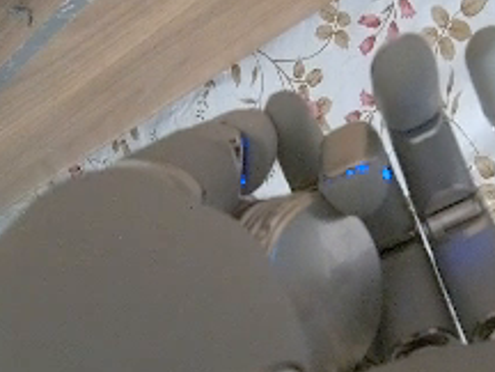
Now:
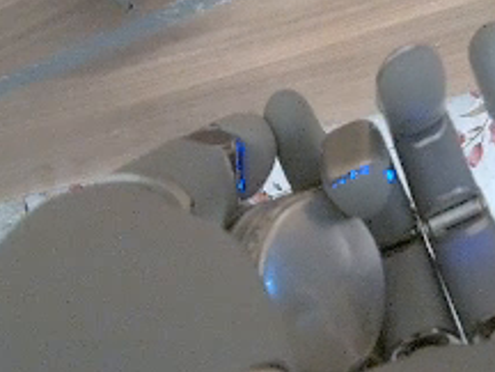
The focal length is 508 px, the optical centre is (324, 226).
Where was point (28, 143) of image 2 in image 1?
[12, 147]
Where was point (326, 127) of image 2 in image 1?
[257, 49]
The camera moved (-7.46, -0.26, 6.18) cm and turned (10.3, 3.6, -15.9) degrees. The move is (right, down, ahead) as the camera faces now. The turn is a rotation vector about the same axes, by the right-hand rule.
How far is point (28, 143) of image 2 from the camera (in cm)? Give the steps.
Same point in image 1: (12, 147)
Lens distortion: small, but non-square pixels can throw off triangulation
Estimated depth ≈ 53.7 cm
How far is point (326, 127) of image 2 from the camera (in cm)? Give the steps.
Same point in image 1: (257, 49)
Lens distortion: small, but non-square pixels can throw off triangulation
Estimated depth ≈ 52.3 cm
